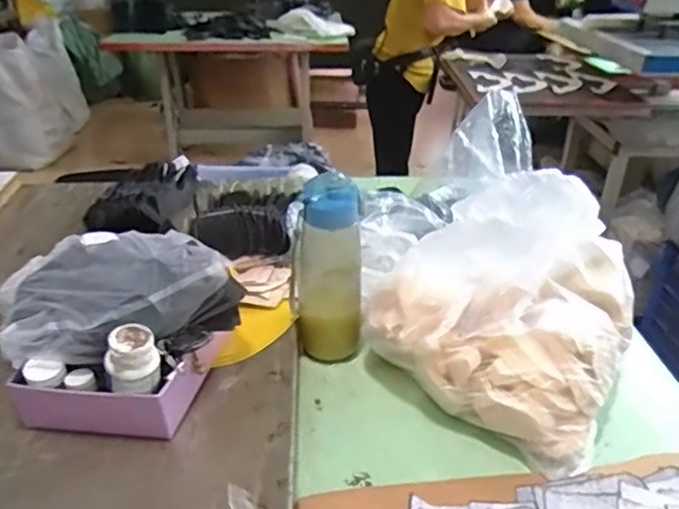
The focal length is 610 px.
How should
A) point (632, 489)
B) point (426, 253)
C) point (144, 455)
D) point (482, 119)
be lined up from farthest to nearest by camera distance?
1. point (482, 119)
2. point (426, 253)
3. point (144, 455)
4. point (632, 489)

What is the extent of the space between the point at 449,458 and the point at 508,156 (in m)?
0.558

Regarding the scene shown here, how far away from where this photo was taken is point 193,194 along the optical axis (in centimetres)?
112.3

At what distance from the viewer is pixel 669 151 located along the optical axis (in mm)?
1806

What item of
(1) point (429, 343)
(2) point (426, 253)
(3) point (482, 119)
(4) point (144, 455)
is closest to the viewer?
(4) point (144, 455)

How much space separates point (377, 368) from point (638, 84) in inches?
77.89

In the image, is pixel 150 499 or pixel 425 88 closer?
pixel 150 499

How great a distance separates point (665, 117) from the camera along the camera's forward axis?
74.62 inches

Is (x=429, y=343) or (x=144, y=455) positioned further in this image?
(x=429, y=343)

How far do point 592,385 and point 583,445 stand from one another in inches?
2.57

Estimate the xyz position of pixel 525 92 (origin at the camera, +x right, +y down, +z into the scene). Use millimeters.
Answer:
(548, -473, 1815)

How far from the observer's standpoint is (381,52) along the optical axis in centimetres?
207.3

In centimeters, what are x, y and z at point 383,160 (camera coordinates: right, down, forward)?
(17.2, -36.0, 239.1)

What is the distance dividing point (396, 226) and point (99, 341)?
18.90 inches

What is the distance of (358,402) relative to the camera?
0.736 m

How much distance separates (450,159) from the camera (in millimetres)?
1083

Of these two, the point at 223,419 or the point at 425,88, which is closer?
the point at 223,419

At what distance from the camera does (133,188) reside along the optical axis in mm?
1132

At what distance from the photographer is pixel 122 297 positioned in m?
0.603

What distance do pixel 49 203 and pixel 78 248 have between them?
1.869ft

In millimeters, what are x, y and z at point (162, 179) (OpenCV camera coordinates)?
(-331, -138, 1164)

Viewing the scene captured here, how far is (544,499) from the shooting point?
1.801ft

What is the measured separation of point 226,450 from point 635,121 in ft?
5.632
